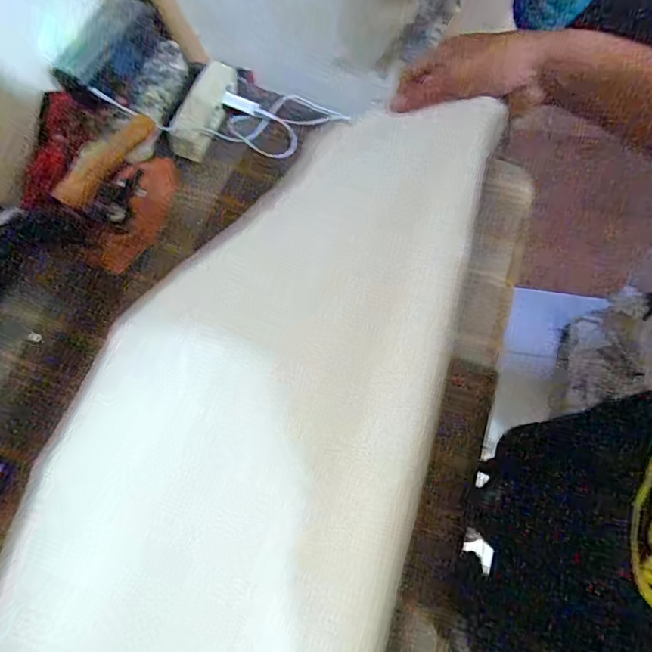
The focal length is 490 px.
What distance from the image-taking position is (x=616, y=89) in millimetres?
419

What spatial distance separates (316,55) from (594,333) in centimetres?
104.3

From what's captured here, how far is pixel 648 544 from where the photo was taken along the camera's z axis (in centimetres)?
28.3

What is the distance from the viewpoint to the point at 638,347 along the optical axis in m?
1.19

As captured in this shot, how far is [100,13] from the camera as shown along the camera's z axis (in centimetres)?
73.2

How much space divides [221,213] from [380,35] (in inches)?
16.42

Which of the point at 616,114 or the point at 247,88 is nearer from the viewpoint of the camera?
the point at 616,114

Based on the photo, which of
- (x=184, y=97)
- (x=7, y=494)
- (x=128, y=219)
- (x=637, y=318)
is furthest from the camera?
(x=637, y=318)

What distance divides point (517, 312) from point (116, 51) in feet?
4.30

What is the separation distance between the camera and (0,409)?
1.922 feet

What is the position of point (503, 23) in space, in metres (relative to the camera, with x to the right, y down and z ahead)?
(0.272, -0.465, 0.746)

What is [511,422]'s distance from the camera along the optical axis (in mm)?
1492

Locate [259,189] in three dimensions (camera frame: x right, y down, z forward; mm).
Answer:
(-102, -210, 747)

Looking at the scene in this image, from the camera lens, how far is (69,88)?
71.0 centimetres

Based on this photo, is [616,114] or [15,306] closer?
[616,114]

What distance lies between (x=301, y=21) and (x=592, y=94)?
23.89 inches

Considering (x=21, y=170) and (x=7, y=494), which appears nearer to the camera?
(x=7, y=494)

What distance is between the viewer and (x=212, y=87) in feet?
2.57

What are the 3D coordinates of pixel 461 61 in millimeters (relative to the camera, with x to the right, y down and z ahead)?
(123, -240, 441)

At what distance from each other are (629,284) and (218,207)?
1113 mm

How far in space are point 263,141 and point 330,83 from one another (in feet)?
0.58

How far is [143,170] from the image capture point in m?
0.71

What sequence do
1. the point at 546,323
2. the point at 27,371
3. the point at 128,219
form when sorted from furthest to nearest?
the point at 546,323
the point at 128,219
the point at 27,371
